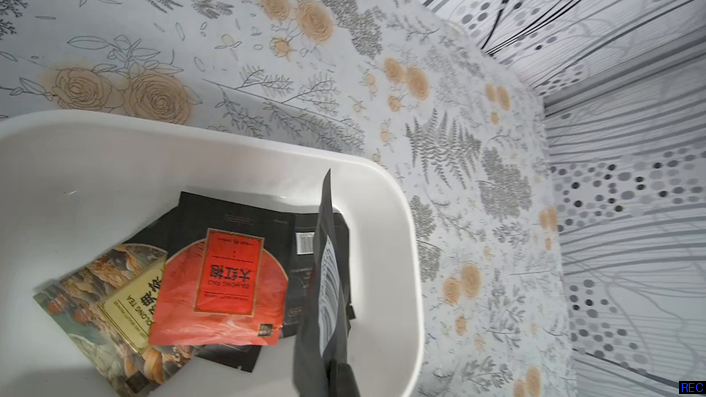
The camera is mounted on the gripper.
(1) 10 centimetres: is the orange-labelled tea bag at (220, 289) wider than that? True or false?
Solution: false
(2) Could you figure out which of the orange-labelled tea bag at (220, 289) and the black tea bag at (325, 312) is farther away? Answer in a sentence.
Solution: Checking the orange-labelled tea bag at (220, 289) against the black tea bag at (325, 312), the farther from the camera turns out to be the orange-labelled tea bag.
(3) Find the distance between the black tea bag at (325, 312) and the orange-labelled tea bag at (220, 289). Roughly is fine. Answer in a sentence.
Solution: The distance of the black tea bag at (325, 312) from the orange-labelled tea bag at (220, 289) is about 11 centimetres.
